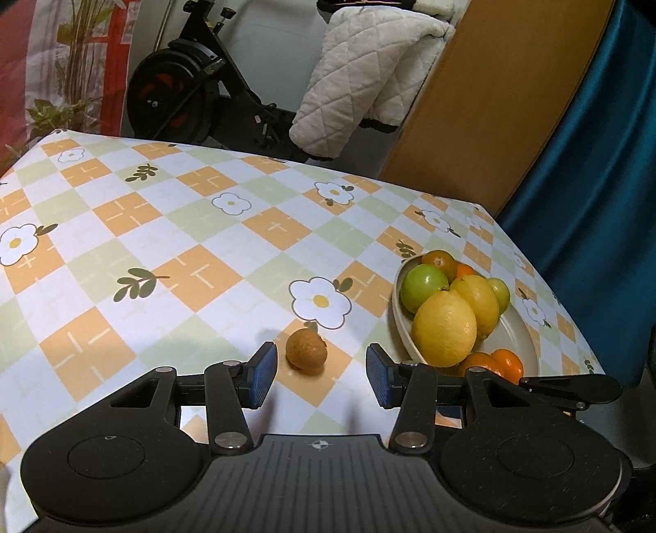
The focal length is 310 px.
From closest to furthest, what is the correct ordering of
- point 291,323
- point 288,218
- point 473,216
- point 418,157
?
1. point 291,323
2. point 288,218
3. point 473,216
4. point 418,157

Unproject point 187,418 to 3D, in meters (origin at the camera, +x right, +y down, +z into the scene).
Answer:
(-0.078, 0.084, 0.156)

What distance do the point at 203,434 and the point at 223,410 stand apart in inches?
4.29

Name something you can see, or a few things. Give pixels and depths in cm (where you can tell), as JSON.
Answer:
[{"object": "exercise bike", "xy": [185, 90], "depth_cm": 88.8}, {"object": "white quilted cover", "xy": [361, 70], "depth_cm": 63.2}, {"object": "small brown fruit", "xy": [306, 349], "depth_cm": 19.6}, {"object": "bowl", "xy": [396, 304], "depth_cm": 25.1}, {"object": "wooden board", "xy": [492, 103], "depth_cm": 50.8}, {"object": "teal curtain", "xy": [595, 185]}]

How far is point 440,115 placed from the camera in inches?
22.28

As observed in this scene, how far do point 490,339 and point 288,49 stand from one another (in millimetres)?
1275

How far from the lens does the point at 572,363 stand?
1.100 ft

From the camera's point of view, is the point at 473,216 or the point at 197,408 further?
the point at 473,216

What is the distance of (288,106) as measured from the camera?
1.180 metres

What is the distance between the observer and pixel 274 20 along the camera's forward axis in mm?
924

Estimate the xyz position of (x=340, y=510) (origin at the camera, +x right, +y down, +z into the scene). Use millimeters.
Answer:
(3, 39, 40)

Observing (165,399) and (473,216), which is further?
(473,216)

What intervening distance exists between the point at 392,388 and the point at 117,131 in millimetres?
1106

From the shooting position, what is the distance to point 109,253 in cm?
21.1

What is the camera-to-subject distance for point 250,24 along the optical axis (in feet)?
3.089

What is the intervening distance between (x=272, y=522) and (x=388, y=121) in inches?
34.88

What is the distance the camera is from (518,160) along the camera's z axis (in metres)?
0.572

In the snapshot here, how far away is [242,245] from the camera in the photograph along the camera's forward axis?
0.904 feet
